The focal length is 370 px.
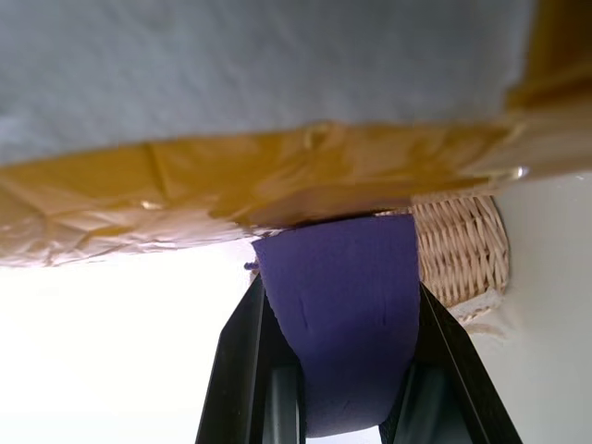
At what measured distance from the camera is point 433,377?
6.2 cm

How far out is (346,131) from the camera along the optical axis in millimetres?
50

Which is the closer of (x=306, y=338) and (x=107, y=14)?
(x=107, y=14)

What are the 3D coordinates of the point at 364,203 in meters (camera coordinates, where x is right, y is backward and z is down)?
(0.012, -0.062, -0.003)

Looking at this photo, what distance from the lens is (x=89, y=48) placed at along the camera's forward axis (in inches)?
1.62

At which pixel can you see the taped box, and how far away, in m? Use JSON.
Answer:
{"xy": [278, 92], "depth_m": 0.046}

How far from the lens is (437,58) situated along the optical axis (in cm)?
4.5

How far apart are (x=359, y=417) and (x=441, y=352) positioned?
2.0cm

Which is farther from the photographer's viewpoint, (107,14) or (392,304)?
(392,304)

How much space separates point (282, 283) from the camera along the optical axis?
0.06 metres

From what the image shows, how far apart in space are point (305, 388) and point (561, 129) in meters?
0.06

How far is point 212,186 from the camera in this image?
0.06 m

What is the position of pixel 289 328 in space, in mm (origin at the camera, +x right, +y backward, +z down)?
(-1, -61, 18)

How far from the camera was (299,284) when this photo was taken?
6.0 centimetres

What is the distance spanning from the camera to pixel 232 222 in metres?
0.06

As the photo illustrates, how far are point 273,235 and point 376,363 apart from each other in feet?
0.10

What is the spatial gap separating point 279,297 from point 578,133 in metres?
0.05
